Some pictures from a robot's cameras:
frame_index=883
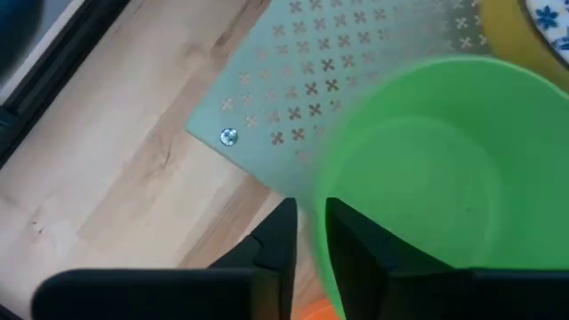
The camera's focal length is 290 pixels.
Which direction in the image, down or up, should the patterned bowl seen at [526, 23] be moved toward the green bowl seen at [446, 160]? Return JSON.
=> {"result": "down"}
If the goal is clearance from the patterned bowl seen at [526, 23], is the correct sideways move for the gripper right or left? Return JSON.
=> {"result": "left"}
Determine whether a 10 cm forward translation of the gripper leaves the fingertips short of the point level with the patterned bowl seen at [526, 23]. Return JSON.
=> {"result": false}
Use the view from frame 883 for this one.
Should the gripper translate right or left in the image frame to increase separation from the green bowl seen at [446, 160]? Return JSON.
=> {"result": "left"}
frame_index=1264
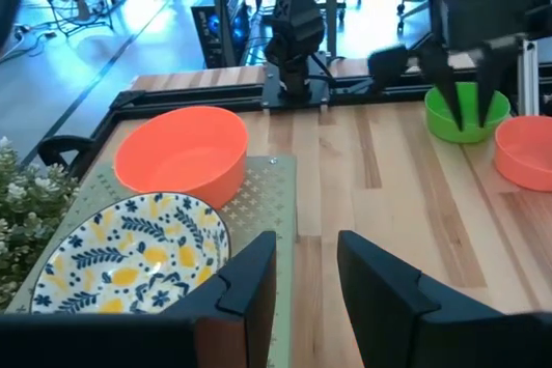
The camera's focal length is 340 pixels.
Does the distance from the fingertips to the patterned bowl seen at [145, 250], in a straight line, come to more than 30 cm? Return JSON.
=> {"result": false}
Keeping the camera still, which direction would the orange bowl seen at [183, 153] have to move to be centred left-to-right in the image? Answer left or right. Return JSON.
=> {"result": "right"}
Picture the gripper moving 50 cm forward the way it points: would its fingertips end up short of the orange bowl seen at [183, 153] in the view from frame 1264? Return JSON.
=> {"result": false}
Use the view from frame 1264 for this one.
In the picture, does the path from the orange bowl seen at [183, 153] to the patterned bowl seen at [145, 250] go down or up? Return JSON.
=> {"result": "down"}
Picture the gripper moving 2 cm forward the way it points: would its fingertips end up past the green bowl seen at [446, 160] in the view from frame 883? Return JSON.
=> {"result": false}
